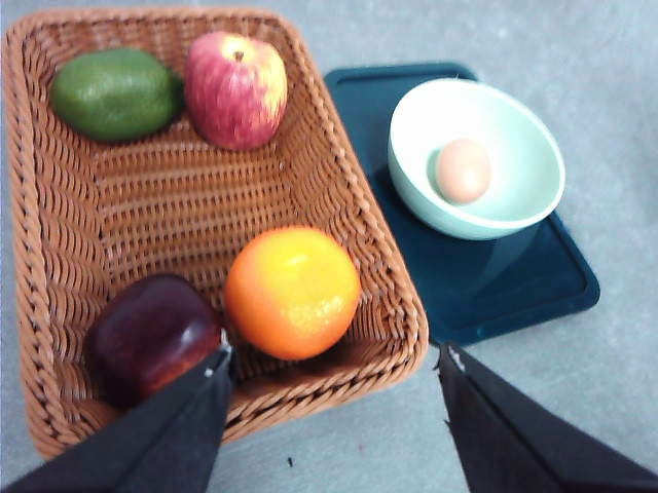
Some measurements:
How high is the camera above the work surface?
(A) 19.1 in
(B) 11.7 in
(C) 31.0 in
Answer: B
